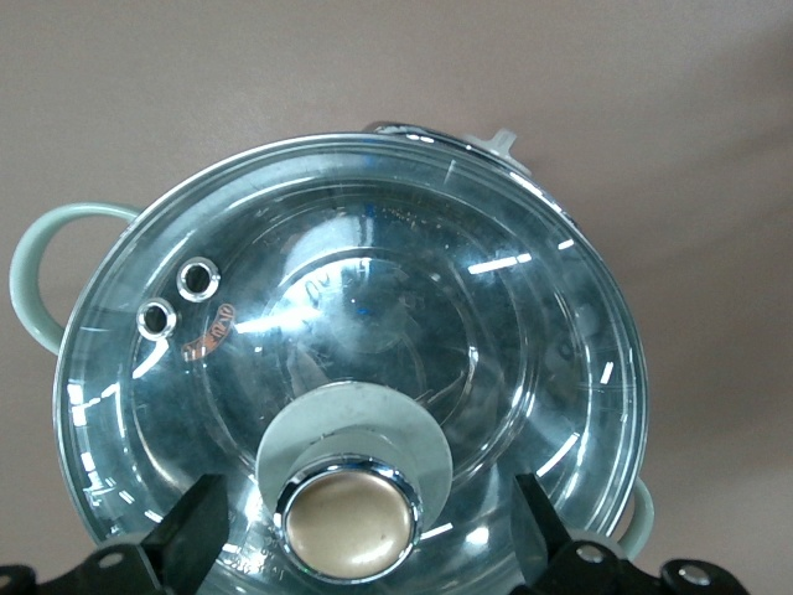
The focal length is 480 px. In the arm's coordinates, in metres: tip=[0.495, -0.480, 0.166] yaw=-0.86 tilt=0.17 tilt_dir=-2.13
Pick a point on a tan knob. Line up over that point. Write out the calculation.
Tan knob: at (347, 527)
Where the gripper would land: (370, 484)
Gap right in the image ≈ -0.007 m
Gap up in the image ≈ 0.001 m
Image right, in the arm's axes = (cos(yaw), sin(yaw)) = (cos(-0.86), sin(-0.86)) = (0.652, -0.758)
Image up, in the arm's axes = (-sin(yaw), cos(yaw)) = (0.758, 0.652)
Move = gap right * image right + gap up * image up = -0.007 * (0.652, -0.758) + 0.001 * (0.758, 0.652) = (-0.004, 0.006) m
Goal = tip + move = (0.495, -0.480) + (-0.004, 0.006) = (0.491, -0.474) m
Length of the move = sqrt((-0.004)^2 + 0.006^2) = 0.007 m
Lined up to begin with (within 0.02 m)? 0.007 < 0.02, so yes
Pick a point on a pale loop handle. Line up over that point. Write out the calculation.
Pale loop handle: at (25, 275)
Where the gripper would land: (370, 484)
Gap right in the image ≈ -0.131 m
Gap up in the image ≈ 0.068 m
Image right, in the arm's axes = (cos(yaw), sin(yaw)) = (cos(-0.86), sin(-0.86)) = (0.652, -0.758)
Image up, in the arm's axes = (-sin(yaw), cos(yaw)) = (0.758, 0.652)
Move = gap right * image right + gap up * image up = -0.131 * (0.652, -0.758) + 0.068 * (0.758, 0.652) = (-0.034, 0.144) m
Goal = tip + move = (0.495, -0.480) + (-0.034, 0.144) = (0.461, -0.336) m
Length of the move = sqrt((-0.034)^2 + 0.144^2) = 0.148 m
Lined up to begin with (within 0.02 m)? 0.148 >= 0.02, so no
